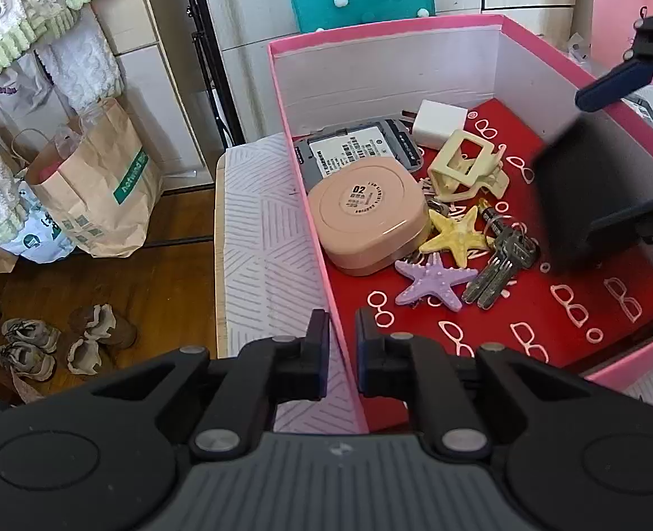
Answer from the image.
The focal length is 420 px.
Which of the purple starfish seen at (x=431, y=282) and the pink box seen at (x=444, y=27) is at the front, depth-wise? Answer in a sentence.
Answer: The purple starfish is in front.
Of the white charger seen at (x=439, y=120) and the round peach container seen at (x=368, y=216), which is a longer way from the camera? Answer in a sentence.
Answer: The white charger is further away.
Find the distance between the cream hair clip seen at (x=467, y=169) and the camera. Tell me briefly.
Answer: 28.6 centimeters or so.
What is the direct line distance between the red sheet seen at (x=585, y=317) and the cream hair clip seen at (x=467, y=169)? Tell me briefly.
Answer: 13.6 centimeters or so.
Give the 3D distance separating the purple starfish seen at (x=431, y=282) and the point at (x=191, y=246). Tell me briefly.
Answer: 109.0 centimeters
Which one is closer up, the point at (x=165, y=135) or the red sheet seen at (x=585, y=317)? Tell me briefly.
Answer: Looks like the red sheet seen at (x=585, y=317).
